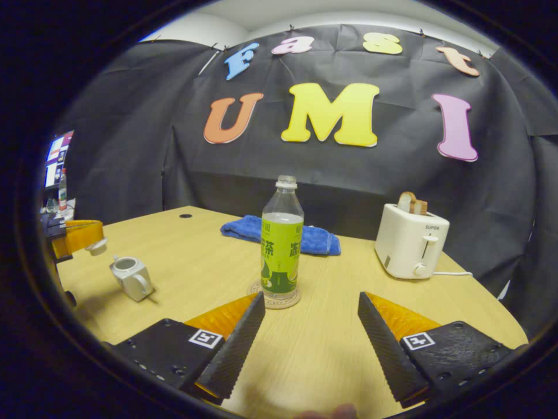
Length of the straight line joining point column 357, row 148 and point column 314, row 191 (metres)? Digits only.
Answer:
0.225
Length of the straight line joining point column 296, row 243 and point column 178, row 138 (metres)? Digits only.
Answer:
1.171
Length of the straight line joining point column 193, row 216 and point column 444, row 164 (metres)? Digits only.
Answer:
0.996
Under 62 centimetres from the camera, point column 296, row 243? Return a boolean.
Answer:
True
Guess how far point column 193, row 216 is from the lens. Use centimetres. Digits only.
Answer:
75.2
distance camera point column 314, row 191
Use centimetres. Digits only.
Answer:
62.7
